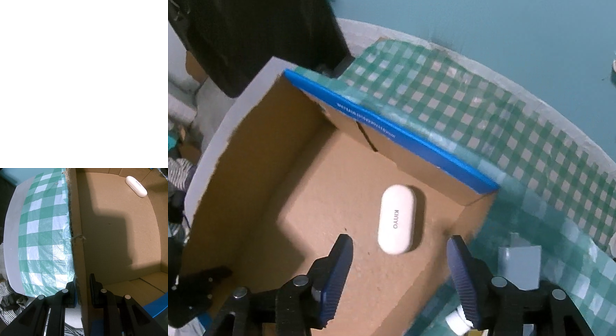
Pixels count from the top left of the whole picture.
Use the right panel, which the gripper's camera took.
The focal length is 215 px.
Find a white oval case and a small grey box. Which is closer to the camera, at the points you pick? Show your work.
White oval case: at (396, 223), depth ≈ 20.9 cm
Small grey box: at (519, 266), depth ≈ 18.8 cm
Depths: 18.8 < 20.9
Answer: small grey box
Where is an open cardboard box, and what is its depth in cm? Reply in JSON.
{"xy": [245, 170], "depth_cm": 19.5}
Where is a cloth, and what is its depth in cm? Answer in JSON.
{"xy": [530, 128], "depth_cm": 56.2}
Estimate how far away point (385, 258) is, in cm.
23.2
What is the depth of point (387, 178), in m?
0.250
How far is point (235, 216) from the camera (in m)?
0.208
